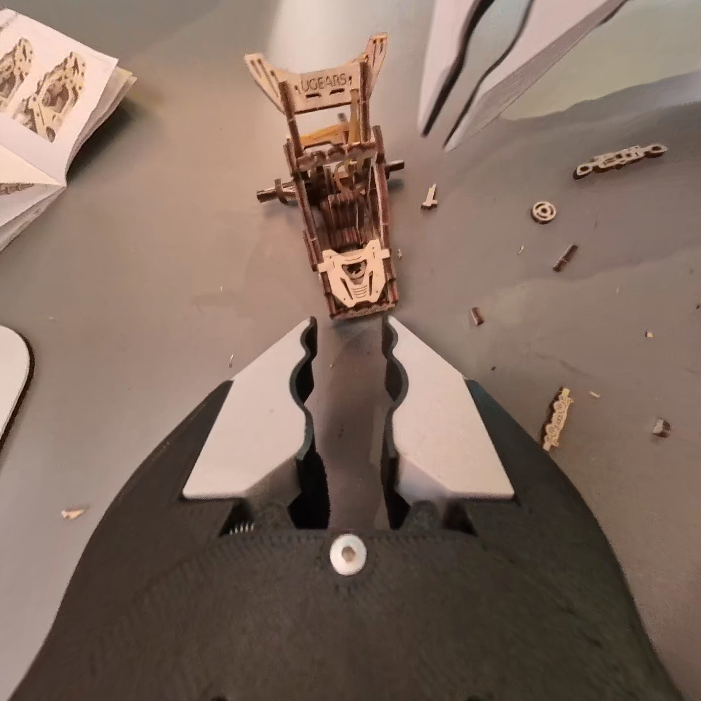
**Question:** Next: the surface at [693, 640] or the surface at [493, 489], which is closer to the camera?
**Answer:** The surface at [493, 489]

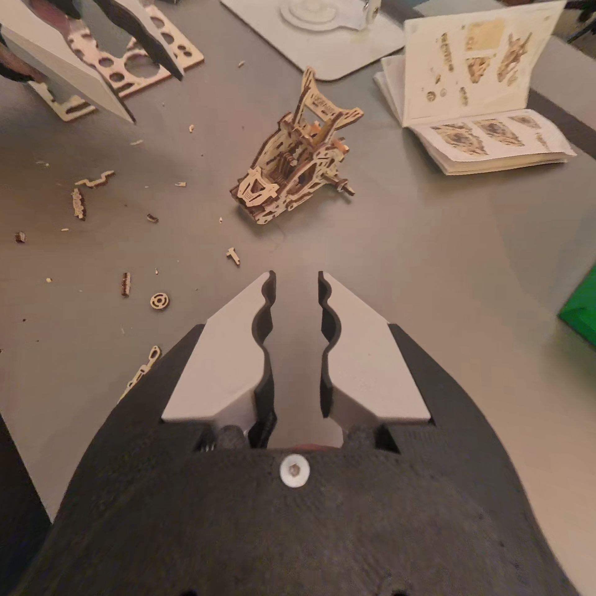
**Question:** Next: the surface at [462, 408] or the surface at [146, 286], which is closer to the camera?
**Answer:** The surface at [462, 408]

